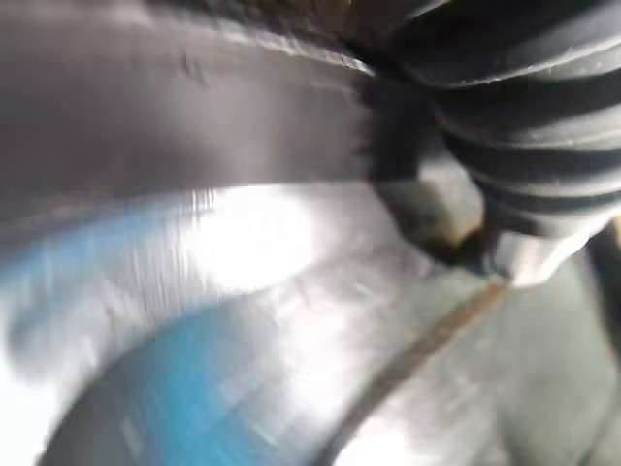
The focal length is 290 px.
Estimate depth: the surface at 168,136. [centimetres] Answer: 8.9 centimetres
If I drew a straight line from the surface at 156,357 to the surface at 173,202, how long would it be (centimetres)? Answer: 4.4 centimetres
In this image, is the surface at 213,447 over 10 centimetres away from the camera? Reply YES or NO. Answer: NO
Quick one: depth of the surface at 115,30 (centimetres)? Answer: 5.0 centimetres
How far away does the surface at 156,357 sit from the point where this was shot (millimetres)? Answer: 73 millimetres
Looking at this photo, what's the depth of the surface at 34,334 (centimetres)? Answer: 10.5 centimetres
